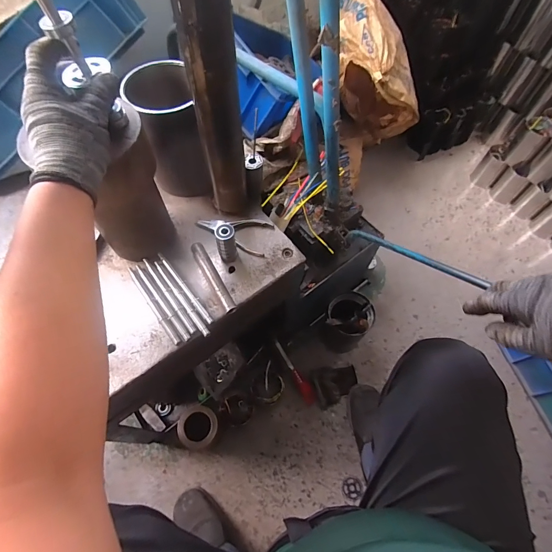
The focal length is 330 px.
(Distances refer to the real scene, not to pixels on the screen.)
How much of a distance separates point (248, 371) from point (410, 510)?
0.53 meters

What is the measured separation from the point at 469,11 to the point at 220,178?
3.750 ft

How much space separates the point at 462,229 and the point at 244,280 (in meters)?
0.95

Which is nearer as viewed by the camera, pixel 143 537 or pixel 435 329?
pixel 143 537

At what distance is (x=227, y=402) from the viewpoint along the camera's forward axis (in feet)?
2.76

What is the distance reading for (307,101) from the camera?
563mm

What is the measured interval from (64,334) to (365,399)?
0.75m

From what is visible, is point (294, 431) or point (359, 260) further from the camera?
point (359, 260)

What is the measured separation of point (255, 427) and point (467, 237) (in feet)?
3.08

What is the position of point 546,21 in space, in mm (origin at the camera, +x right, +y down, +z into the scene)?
(891, -837, 1089)

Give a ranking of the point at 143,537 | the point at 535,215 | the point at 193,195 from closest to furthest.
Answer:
the point at 143,537
the point at 193,195
the point at 535,215

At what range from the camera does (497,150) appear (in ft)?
3.95

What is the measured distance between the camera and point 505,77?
124.1 cm

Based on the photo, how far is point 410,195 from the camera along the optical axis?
1226 millimetres

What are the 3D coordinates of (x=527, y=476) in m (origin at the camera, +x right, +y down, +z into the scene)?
(0.603, 0.480, 0.794)

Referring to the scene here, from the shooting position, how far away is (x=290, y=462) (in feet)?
2.70

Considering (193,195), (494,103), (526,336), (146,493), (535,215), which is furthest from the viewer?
(494,103)

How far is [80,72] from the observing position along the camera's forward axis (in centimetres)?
36.6

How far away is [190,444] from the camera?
0.73 m

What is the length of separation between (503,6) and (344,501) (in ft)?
5.01

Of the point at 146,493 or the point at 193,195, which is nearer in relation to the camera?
the point at 193,195

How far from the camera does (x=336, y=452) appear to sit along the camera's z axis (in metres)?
0.83

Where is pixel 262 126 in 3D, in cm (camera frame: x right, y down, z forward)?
(-3.2, -35.3, 78.2)
